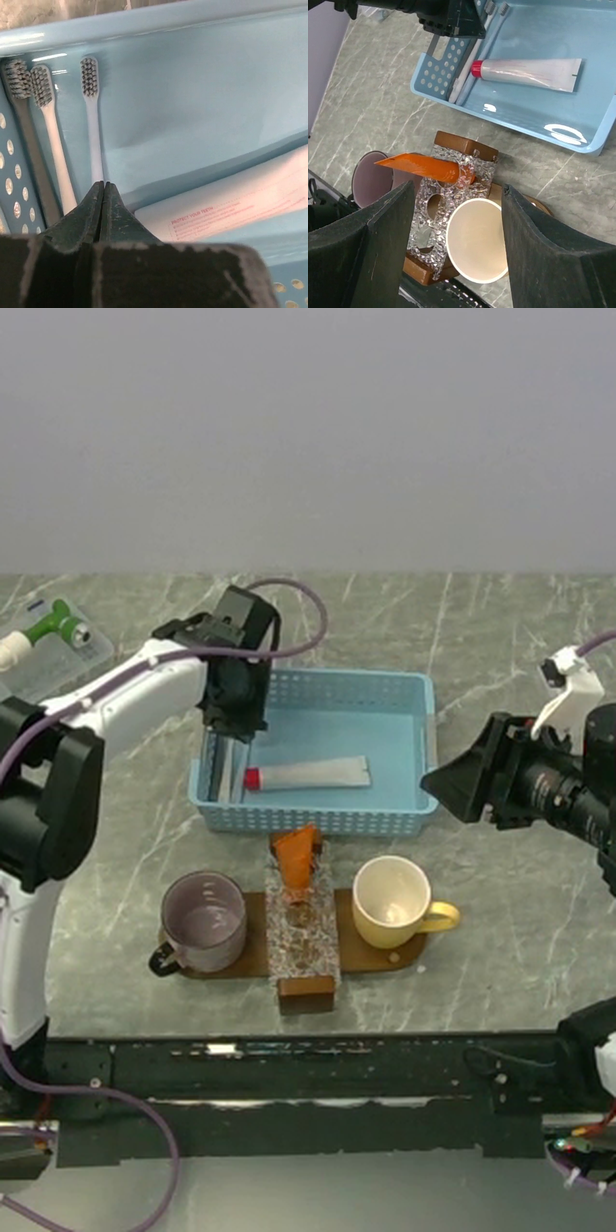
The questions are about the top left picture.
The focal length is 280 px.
<question>Distance, please: fingertips to the toothpaste tube seen at (244, 186).
A) 90 millimeters
B) 54 millimeters</question>
<answer>A)</answer>
